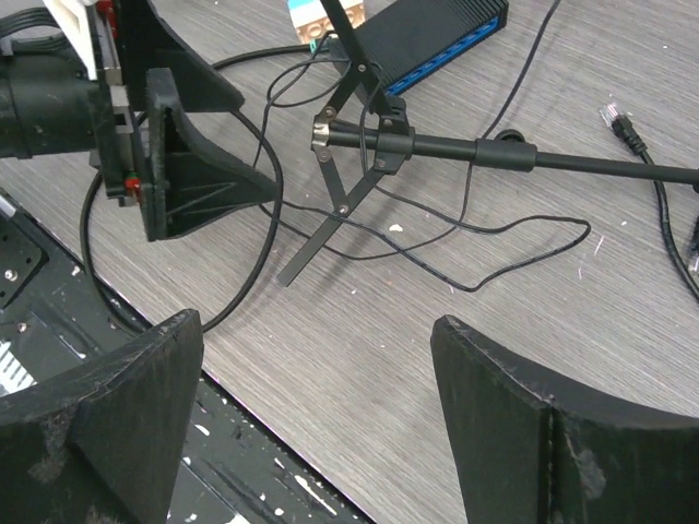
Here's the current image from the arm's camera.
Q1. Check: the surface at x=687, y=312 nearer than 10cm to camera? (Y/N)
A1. N

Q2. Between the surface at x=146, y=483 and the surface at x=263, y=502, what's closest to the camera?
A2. surface at x=146, y=483

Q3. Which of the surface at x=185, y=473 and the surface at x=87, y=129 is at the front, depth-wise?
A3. surface at x=87, y=129

